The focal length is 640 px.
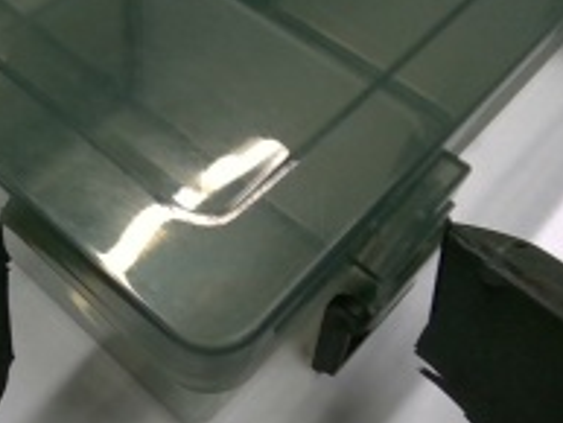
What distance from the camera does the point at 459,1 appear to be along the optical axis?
11.8cm

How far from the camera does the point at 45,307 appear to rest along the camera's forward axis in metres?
0.118

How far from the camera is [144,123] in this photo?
0.308ft

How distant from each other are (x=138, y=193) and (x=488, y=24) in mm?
67

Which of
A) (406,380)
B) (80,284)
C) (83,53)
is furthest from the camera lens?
(406,380)

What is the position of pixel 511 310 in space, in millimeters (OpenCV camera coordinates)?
(28, 12, 82)

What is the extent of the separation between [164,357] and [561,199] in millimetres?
113

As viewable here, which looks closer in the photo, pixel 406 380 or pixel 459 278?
pixel 459 278

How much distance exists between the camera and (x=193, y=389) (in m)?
0.075

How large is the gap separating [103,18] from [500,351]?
79mm

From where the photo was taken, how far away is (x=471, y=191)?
0.152m

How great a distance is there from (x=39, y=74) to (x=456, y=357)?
0.075 meters

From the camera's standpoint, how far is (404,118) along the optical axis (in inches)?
3.88

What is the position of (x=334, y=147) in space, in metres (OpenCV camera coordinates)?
(0.007, -0.009, 0.096)

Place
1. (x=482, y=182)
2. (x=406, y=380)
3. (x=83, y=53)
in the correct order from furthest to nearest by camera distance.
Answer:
(x=482, y=182), (x=406, y=380), (x=83, y=53)

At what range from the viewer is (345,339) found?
97mm

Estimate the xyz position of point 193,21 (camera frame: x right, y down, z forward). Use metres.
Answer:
(-0.015, -0.031, 0.107)

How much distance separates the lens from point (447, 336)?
95 mm

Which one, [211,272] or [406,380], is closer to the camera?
[211,272]

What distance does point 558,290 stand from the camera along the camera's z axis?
0.081 metres

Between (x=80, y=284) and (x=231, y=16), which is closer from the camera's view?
(x=80, y=284)

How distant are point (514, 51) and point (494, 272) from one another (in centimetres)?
4.3

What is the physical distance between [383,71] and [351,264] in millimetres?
35
